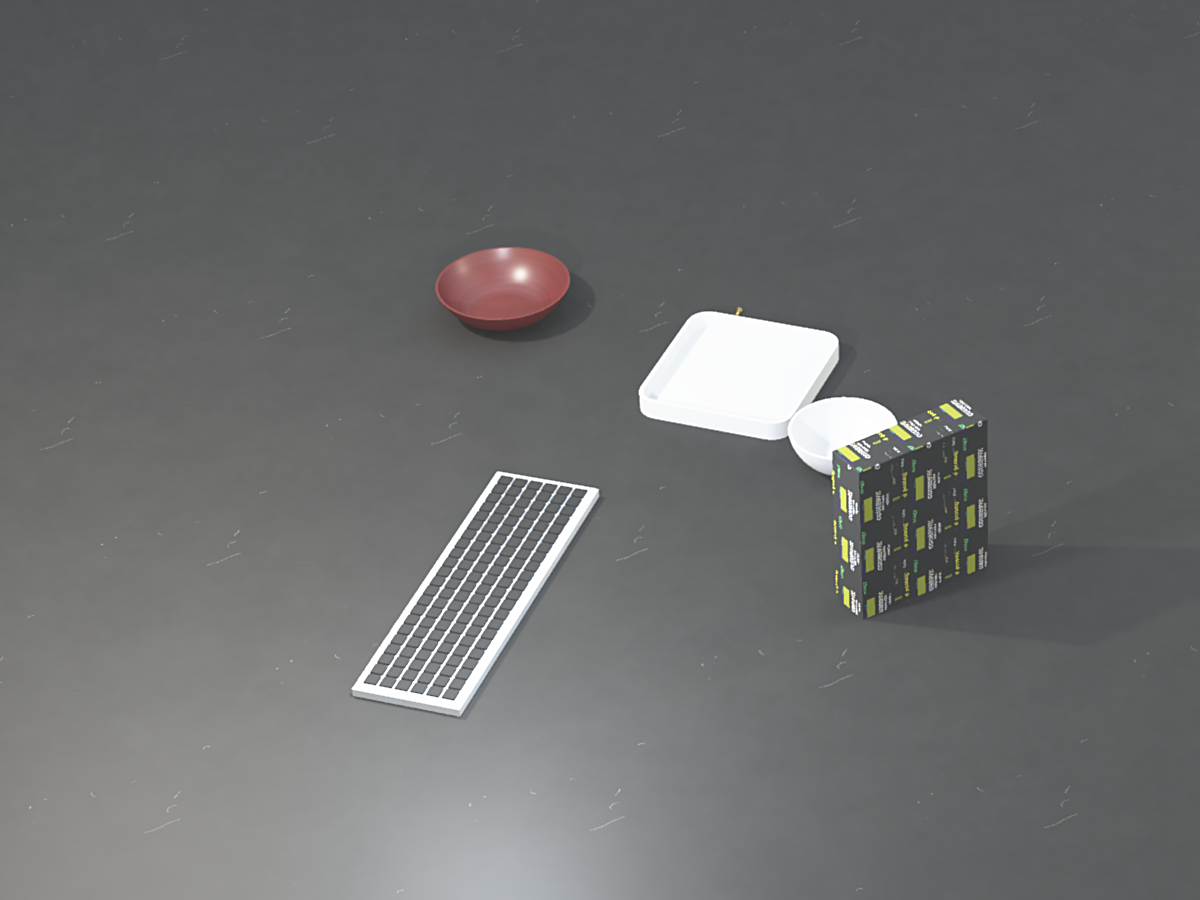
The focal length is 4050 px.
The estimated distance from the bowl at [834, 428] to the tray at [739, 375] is 0.18 m.
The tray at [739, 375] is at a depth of 5.00 m.
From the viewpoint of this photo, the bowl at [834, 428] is 4.87 m away.
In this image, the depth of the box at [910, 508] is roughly 4.54 m.
